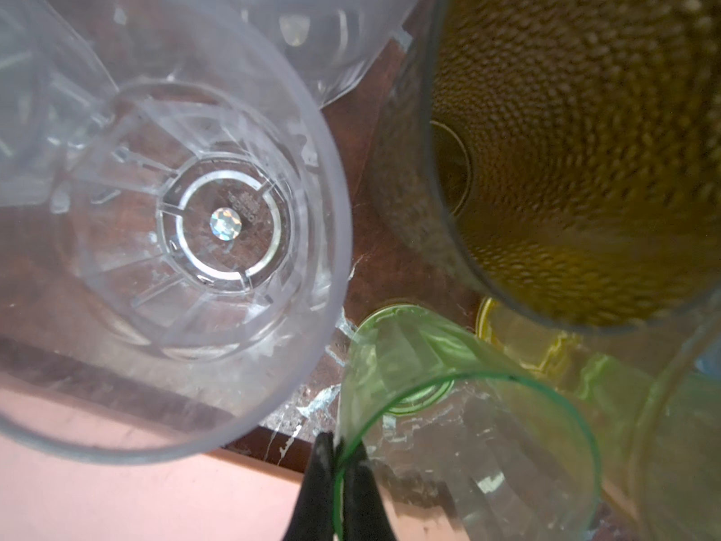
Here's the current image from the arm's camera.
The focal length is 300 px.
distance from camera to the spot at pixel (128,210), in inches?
about 5.0in
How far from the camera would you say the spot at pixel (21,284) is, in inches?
about 4.9in
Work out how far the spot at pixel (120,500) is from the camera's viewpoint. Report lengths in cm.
about 14.4cm
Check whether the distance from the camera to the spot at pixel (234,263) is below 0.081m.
no
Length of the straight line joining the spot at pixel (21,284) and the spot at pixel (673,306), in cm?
about 22.1cm
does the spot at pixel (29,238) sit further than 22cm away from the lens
no
